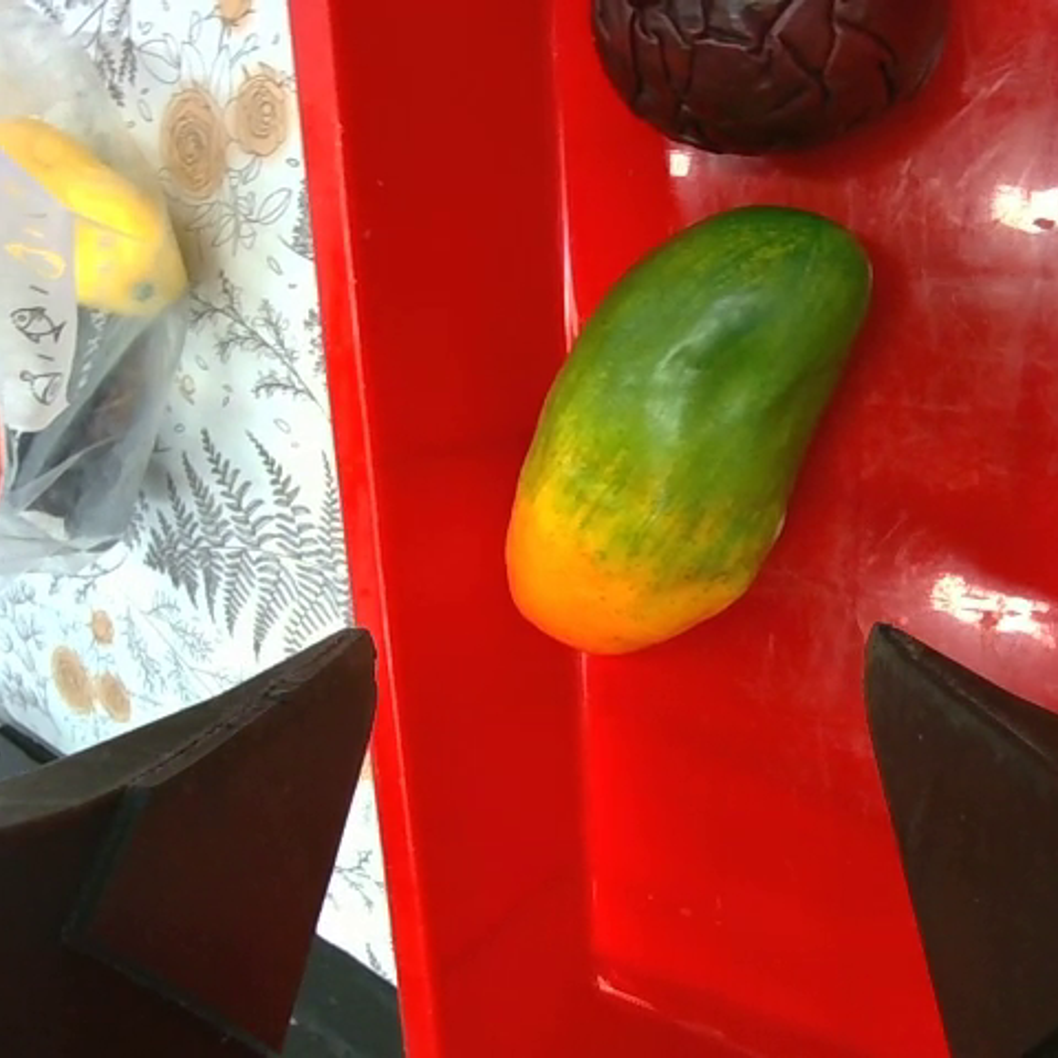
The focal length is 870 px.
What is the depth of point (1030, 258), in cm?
18.8
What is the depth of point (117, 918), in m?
0.074
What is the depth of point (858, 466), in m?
0.219
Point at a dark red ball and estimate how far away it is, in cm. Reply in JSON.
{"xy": [726, 76], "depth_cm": 15.9}
